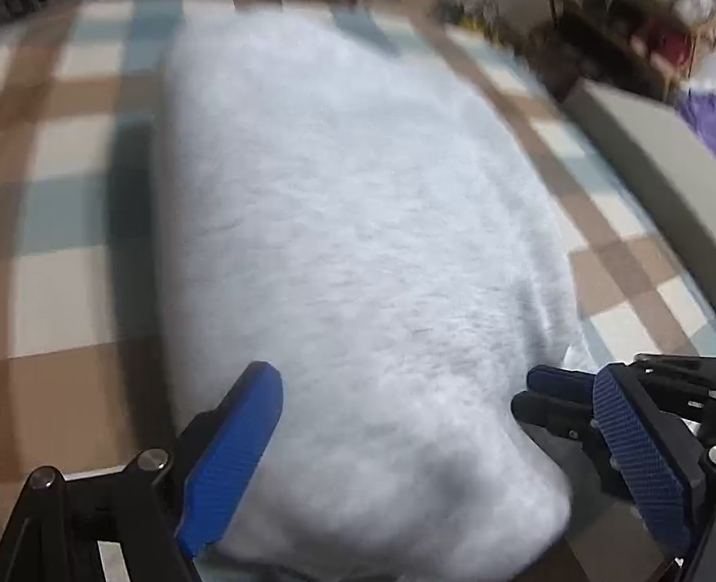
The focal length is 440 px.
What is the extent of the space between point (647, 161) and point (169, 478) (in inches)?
19.55

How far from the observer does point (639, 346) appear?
278 millimetres

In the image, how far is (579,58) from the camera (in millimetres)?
1242

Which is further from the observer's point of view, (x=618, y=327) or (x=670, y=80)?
(x=670, y=80)

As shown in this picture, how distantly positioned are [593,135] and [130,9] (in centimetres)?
52.4

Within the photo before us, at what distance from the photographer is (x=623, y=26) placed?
1.037 metres

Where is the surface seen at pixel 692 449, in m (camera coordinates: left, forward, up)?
(-0.063, 0.063, -0.033)

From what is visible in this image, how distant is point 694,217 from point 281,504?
0.455m

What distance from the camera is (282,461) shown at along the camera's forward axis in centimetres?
11.8

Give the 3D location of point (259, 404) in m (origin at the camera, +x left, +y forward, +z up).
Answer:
(0.025, 0.105, -0.028)

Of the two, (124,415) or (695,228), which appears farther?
(695,228)

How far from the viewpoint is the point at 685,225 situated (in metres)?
0.358

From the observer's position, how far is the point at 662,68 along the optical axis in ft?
3.138

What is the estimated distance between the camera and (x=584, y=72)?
123.8 cm

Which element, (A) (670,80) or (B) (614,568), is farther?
(A) (670,80)

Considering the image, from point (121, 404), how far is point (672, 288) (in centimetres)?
43.4

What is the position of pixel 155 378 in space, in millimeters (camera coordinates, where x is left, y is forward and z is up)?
(88, 173, -38)

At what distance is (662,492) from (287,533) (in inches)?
4.01

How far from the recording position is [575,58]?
1257mm

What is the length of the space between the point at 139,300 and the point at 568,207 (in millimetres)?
338

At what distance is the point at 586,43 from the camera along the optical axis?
1212 mm

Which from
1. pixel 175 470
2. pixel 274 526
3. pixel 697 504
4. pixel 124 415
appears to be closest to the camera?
pixel 697 504

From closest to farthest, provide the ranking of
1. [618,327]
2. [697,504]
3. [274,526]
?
[697,504]
[274,526]
[618,327]
